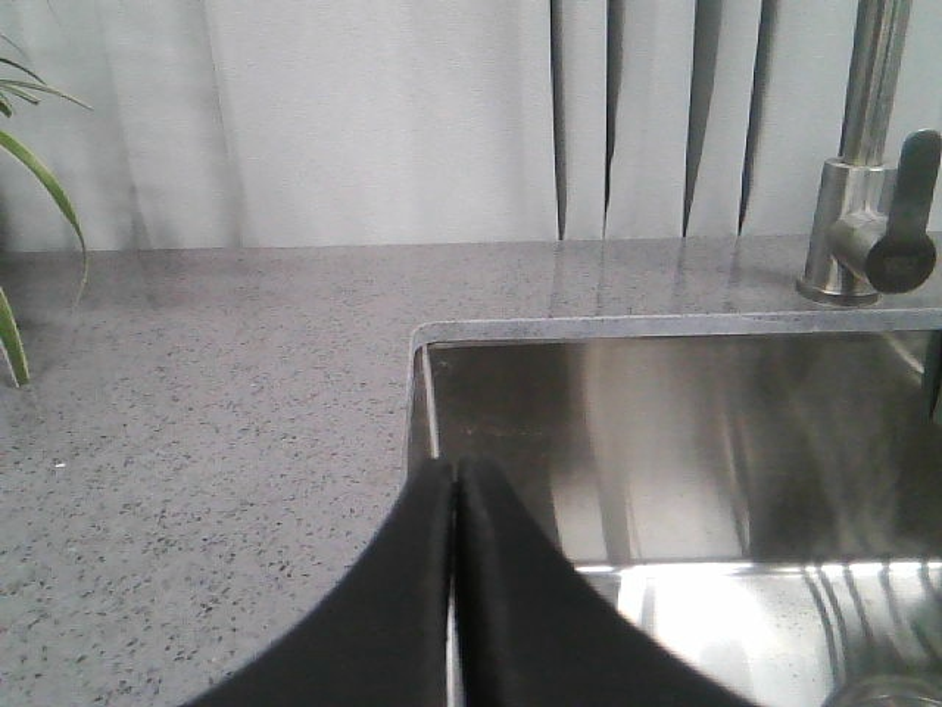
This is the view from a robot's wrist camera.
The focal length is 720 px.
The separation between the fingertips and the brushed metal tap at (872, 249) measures 0.413 meters.
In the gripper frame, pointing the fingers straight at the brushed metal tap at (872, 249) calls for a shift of 0.259 meters to the right and 0.048 meters down.
